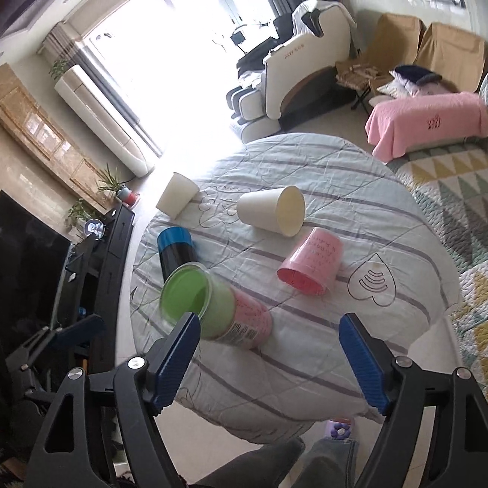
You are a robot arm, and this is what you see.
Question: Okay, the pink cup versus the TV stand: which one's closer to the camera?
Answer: pink cup

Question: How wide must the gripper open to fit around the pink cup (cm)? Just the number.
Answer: 5.6

